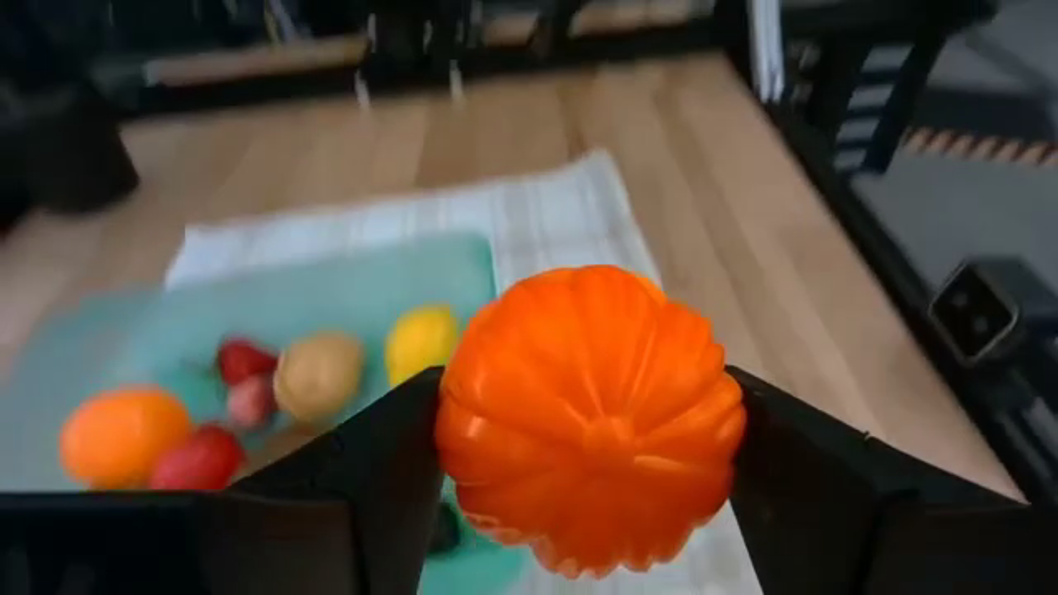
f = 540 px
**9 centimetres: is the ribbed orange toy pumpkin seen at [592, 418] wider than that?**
No

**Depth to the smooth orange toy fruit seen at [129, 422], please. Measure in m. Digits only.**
0.270

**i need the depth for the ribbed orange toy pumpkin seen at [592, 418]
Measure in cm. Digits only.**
7.4

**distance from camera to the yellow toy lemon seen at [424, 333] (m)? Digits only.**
0.302

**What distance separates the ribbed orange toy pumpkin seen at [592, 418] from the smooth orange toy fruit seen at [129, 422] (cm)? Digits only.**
29.4

